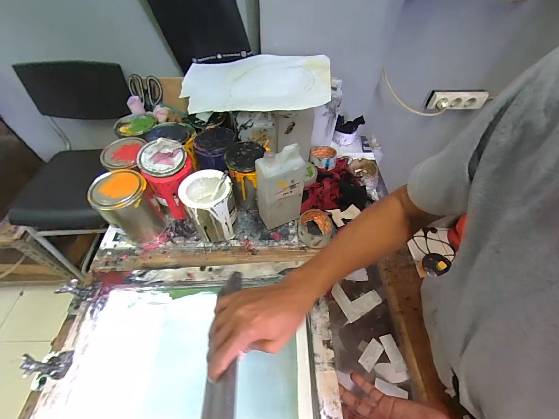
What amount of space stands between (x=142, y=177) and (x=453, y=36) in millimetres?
979

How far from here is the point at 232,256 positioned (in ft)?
1.908

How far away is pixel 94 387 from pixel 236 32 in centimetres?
87.3

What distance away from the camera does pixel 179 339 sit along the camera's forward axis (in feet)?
1.499

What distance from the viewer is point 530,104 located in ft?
0.699

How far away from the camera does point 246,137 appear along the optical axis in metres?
0.595

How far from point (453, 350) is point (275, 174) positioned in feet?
1.284

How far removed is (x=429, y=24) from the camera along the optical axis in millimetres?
717

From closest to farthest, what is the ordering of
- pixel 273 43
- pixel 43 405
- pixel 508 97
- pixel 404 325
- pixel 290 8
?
pixel 508 97 < pixel 43 405 < pixel 404 325 < pixel 290 8 < pixel 273 43

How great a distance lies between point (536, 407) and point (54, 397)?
61.0cm

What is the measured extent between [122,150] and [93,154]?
0.511m

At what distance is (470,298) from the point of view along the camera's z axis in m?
0.306

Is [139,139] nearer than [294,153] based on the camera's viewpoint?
No

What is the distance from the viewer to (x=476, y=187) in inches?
10.64

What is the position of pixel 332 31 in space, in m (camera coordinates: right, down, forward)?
(0.141, -0.477, 0.658)

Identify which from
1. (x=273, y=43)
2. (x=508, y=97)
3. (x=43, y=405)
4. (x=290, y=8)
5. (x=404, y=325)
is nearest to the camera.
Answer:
(x=508, y=97)

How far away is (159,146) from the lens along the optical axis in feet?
1.780

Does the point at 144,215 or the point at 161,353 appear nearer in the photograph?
the point at 161,353

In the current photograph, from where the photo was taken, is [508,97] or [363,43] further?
[363,43]

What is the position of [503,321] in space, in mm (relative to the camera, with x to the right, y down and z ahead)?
(222, 111, 243)

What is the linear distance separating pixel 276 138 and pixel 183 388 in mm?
537

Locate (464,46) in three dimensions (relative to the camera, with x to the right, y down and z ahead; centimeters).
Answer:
(58.9, -52.0, 78.3)

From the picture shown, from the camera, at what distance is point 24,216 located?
28.55 inches
